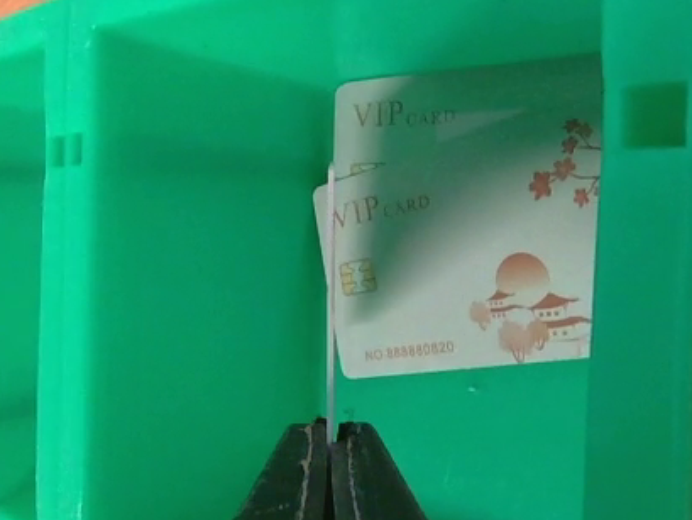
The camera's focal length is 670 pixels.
nearer of the point at (681, 204) and the thin pale card at (332, 329): point at (681, 204)
the green bin at (212, 329) distance from lens (centimetres): 16.2
the point at (249, 117) distance from lens (centimetres): 16.6
